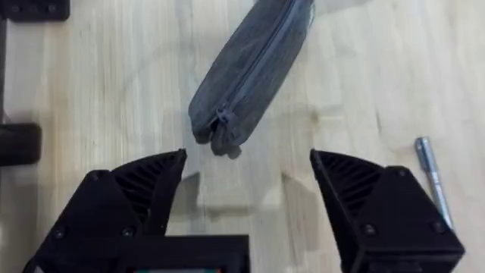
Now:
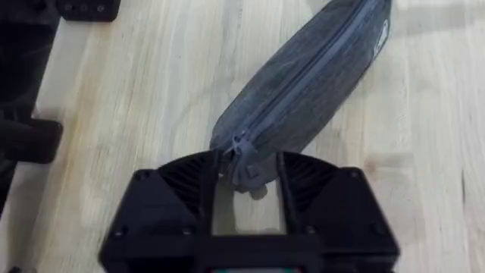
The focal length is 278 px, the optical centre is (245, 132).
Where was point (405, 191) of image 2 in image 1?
[341, 132]
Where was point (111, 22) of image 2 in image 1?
[64, 21]
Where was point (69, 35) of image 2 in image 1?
[22, 37]
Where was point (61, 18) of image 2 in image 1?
[8, 21]
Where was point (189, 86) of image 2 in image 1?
[157, 73]
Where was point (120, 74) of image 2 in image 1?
[88, 70]
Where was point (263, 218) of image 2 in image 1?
[241, 172]
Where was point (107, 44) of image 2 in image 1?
[66, 42]
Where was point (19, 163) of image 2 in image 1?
[3, 168]
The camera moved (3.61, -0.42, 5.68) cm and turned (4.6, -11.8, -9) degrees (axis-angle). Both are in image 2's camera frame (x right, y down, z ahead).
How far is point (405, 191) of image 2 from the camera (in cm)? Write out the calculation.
Same point in image 1: (341, 132)
Lens distortion: small
Without the rotation = (341, 132) rotated by (-4.6, 11.8, 9) degrees = (408, 177)
Disparity in y = 177 - 191 = -14 px
Pixels from centre = 177 - 132 = 45 px
Depth = (focal length * move down - pixels from centre * move ahead) / disparity = (278 * (-0.42) - 45 * 5.68) / (-14) = (-116.76 - 255.6) / (-14) = -372.36 / (-14) = 26.6 cm
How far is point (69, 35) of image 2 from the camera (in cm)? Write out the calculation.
Same point in image 1: (22, 37)
Lens distortion: small
Without the rotation = (22, 37) rotated by (-4.6, 11.8, 9) degrees = (120, 46)
Disparity in x = 120 - 69 = 51 px
Pixels from centre = 120 - 245 = -125 px
Depth = (focal length * move right - pixels from centre * move ahead) / disparity = (278 * 3.61 - (-125) * 5.68) / 51 = (1003.58 - (-710)) / 51 = 1713.58 / 51 = 33.6 cm
